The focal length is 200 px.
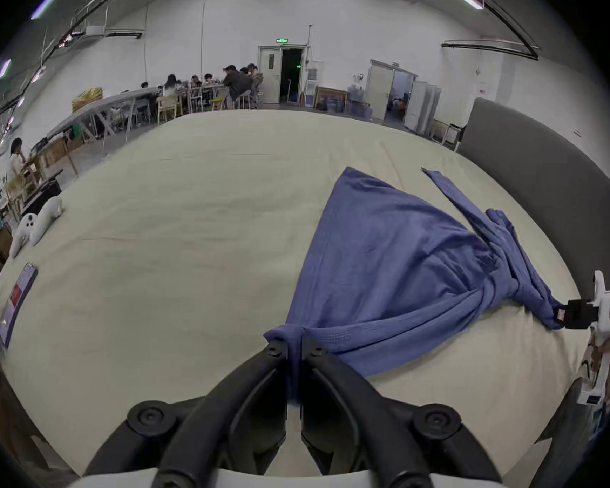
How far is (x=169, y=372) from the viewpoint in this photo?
0.344 feet

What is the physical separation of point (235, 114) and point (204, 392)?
1134 millimetres

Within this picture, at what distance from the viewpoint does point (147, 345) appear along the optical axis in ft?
0.37

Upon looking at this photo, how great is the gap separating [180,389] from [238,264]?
12.4 centimetres

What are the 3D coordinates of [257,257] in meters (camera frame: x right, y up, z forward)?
(-0.047, -0.014, 0.196)

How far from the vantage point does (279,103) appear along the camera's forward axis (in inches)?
218.42

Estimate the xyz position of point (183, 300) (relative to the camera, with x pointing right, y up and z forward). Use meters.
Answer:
(-0.108, -0.049, 0.151)

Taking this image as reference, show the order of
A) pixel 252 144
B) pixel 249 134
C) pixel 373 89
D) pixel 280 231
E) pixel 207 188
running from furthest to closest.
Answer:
pixel 373 89 > pixel 249 134 > pixel 252 144 > pixel 207 188 > pixel 280 231

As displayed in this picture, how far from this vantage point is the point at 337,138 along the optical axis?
1.888 ft

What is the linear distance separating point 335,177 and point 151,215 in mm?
310

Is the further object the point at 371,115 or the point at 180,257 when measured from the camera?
the point at 371,115

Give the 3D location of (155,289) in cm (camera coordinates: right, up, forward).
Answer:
(-14.4, -4.2, 15.2)

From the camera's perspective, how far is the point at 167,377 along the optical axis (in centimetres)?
10.2

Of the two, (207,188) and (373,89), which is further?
(373,89)

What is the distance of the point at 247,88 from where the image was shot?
3454 mm

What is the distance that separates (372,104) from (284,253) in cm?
760.3

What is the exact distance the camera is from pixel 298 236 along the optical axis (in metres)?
0.23

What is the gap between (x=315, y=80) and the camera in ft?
16.32

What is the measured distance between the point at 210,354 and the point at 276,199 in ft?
0.70

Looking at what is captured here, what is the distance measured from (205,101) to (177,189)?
553.3 cm

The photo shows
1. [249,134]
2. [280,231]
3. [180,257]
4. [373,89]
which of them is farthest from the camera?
[373,89]

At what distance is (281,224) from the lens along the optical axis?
0.24 metres

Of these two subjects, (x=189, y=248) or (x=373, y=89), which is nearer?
(x=189, y=248)
